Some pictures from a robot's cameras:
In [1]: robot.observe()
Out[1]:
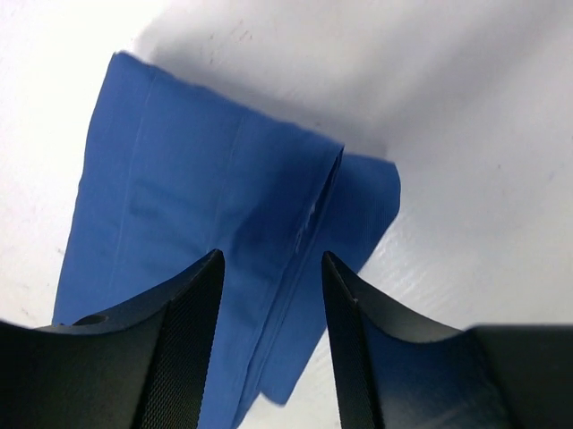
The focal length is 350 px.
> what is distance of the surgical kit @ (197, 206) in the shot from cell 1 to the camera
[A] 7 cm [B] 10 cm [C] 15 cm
[C] 15 cm
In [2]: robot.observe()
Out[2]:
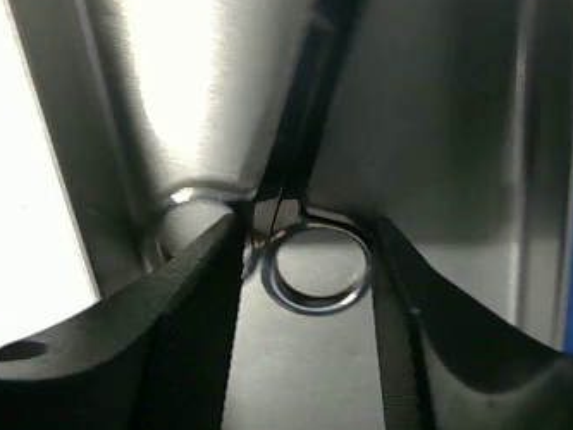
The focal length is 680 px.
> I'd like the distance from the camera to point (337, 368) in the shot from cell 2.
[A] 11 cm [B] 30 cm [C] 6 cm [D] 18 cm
[D] 18 cm
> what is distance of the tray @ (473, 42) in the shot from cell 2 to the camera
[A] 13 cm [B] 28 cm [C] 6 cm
[A] 13 cm
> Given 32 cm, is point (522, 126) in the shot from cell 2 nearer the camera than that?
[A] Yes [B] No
[A] Yes
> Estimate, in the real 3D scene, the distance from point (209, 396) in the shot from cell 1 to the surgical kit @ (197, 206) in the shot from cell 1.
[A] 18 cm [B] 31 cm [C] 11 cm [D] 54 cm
[C] 11 cm
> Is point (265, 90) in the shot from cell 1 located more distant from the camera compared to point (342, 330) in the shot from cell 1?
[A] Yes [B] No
[A] Yes
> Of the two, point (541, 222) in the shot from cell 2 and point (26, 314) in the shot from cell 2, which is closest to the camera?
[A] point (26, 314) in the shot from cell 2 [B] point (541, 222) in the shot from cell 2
[B] point (541, 222) in the shot from cell 2
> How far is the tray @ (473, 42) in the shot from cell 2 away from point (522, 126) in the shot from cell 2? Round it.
2 cm.
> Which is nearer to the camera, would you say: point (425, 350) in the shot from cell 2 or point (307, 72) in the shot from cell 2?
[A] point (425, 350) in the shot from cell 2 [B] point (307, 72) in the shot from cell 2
[A] point (425, 350) in the shot from cell 2
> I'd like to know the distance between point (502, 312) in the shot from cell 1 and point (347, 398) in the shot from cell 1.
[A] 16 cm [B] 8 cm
[A] 16 cm
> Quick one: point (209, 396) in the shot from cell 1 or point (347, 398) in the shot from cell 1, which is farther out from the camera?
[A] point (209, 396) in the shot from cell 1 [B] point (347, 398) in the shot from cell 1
[A] point (209, 396) in the shot from cell 1
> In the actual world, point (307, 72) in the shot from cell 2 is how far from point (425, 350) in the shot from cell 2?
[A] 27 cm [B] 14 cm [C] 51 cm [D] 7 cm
[D] 7 cm
